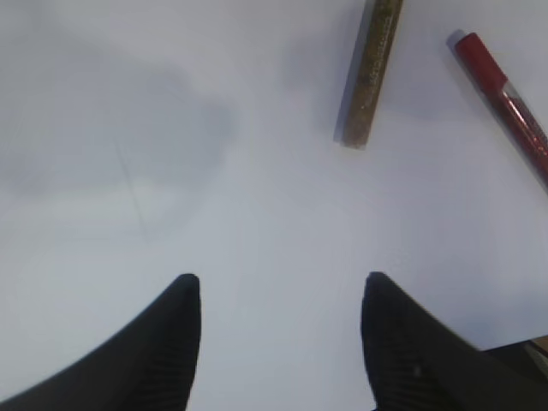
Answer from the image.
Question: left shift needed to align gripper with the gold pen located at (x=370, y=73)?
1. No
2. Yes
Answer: 1.

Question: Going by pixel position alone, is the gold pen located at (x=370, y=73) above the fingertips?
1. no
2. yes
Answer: 2.

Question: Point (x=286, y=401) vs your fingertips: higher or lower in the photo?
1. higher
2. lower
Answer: 2.

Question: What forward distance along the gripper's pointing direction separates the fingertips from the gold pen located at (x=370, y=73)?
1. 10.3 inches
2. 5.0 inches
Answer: 2.

